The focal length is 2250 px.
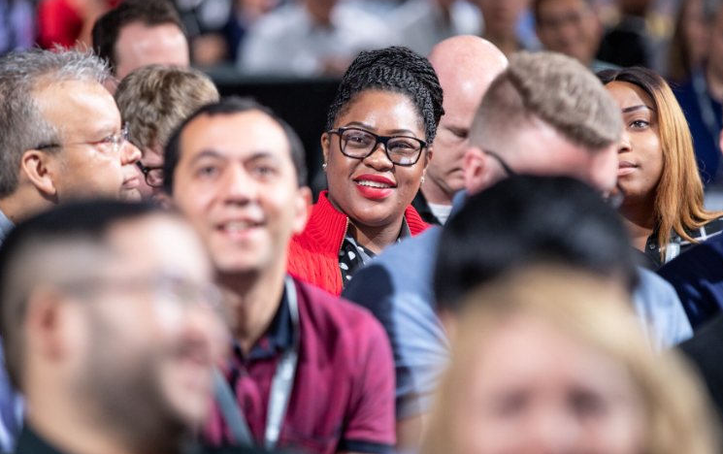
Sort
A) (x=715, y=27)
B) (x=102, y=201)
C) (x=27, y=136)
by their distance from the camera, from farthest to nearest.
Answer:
1. (x=715, y=27)
2. (x=27, y=136)
3. (x=102, y=201)

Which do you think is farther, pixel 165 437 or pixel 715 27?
pixel 715 27

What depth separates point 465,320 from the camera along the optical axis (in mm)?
2968

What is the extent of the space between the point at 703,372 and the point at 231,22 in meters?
12.9

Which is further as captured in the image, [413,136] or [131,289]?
[413,136]

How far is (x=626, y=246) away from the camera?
12.4 ft

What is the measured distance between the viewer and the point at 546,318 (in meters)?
2.80

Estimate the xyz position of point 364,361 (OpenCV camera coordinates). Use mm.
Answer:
(6, 282, 4733)

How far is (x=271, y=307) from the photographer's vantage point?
458cm

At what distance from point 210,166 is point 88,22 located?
25.5ft

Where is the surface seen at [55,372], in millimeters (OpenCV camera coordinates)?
(-415, 197, 3063)

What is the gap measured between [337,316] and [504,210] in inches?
41.5

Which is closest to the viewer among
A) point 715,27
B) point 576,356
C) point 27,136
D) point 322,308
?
point 576,356

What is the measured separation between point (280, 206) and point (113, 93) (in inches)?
131

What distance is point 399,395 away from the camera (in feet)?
16.7

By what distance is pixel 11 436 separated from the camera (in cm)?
438

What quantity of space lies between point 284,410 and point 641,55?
30.7 ft

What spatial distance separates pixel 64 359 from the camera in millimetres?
3041

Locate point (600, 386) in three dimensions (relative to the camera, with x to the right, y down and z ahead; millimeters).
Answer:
(290, 194, 2733)

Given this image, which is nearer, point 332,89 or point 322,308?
point 322,308

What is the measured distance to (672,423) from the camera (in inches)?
111

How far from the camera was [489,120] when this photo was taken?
16.3 feet

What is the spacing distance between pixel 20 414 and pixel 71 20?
8161 millimetres
